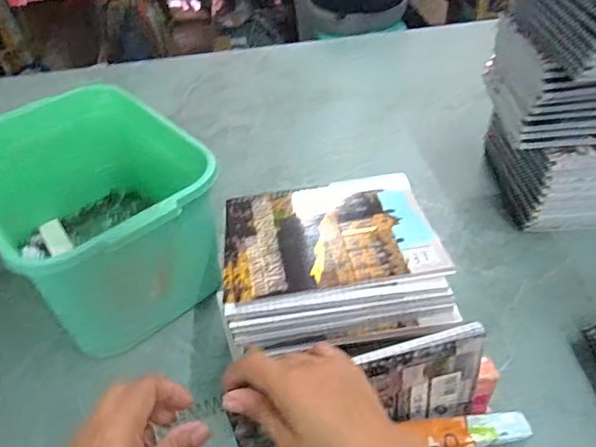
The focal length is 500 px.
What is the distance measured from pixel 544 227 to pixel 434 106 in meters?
0.402

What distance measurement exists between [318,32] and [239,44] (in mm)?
687

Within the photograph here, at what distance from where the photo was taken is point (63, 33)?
2.336m

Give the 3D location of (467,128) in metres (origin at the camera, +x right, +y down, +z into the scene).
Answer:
(0.306, -0.172, 0.933)

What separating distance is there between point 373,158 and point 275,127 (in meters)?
0.198

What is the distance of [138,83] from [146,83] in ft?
0.056

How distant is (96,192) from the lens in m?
0.791

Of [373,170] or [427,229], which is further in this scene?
[373,170]

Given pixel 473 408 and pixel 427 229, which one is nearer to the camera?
pixel 473 408

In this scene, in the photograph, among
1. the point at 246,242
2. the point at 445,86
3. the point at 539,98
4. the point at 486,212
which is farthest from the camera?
the point at 445,86

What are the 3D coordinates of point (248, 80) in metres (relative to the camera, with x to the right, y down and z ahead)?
(-0.114, -0.327, 1.148)

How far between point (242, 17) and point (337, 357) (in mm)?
2363

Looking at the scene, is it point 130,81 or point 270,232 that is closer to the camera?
point 270,232

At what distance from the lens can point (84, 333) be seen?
57.3 centimetres

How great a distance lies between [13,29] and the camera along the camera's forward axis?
7.671 ft

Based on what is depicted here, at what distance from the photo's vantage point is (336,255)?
1.578 ft

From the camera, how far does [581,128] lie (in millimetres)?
634

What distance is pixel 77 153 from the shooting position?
75.2 centimetres

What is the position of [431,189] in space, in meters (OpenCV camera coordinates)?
(0.208, -0.053, 0.804)

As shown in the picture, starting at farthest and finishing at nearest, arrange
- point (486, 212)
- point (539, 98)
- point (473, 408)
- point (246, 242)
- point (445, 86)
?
point (445, 86) > point (486, 212) > point (539, 98) > point (246, 242) > point (473, 408)

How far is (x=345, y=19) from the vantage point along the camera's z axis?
6.100 feet

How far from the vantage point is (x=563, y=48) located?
56.9cm

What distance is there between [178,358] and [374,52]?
887 millimetres
